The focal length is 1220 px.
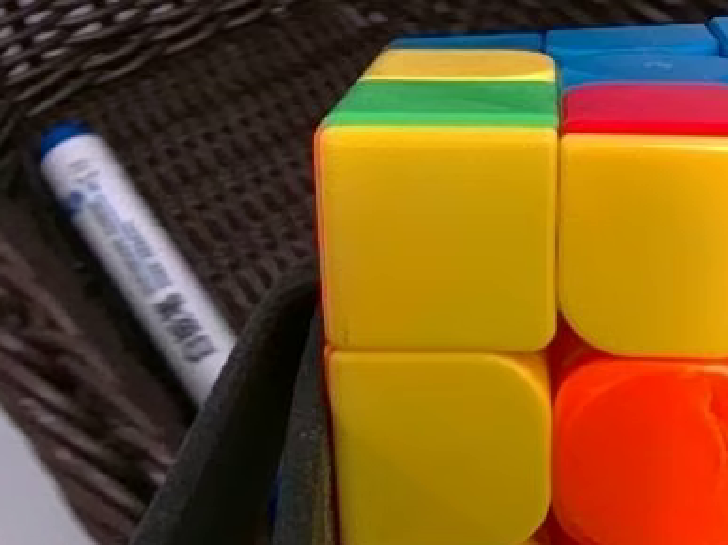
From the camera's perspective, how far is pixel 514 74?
119mm

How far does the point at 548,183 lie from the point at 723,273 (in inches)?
0.66

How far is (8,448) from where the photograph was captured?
302 mm

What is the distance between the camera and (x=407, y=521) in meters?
0.113

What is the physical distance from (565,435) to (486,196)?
0.90 inches

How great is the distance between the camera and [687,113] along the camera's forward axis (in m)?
0.104

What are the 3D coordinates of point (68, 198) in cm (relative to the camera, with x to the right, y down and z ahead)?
(-7.0, -1.7, 30.9)

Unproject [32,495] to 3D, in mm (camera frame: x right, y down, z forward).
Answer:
(-76, 53, 296)

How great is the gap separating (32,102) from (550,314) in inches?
10.41

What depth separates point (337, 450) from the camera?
0.112m

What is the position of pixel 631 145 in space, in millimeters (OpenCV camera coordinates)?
(22, -10, 99)

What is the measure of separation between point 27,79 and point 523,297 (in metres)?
0.261

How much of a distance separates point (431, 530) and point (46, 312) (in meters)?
0.108

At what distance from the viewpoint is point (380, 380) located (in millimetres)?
109

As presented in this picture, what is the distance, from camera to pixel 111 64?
0.354 meters

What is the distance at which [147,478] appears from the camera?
18.8cm

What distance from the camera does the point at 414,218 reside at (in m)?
0.104

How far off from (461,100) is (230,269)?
21.7 cm
